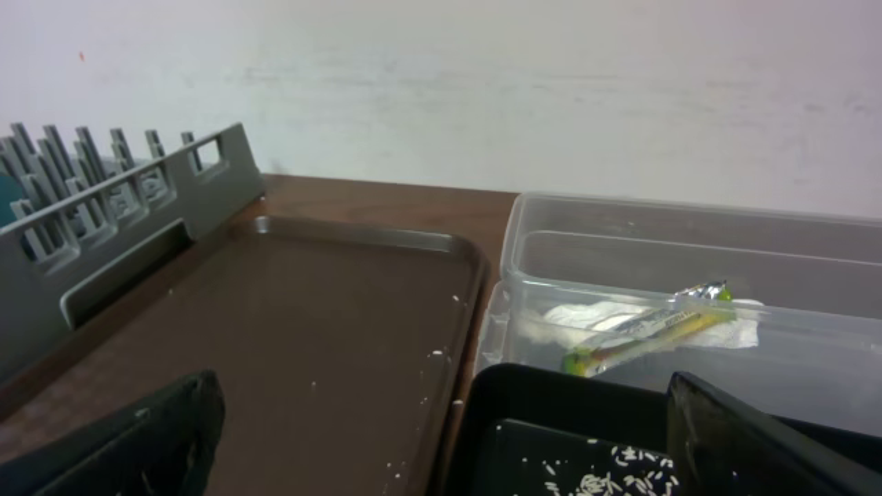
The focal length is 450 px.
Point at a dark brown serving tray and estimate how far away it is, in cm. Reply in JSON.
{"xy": [320, 309], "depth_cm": 39.2}
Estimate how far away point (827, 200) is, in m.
0.528
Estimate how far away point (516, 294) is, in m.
0.268
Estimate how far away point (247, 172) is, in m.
0.583
